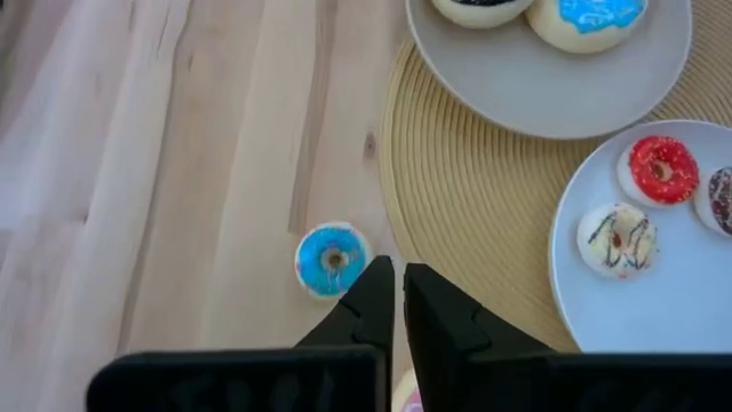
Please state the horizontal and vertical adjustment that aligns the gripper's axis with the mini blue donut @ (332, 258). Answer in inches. 1.3 in to the left, 2.0 in down
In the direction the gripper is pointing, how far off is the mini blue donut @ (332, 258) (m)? 0.110 m
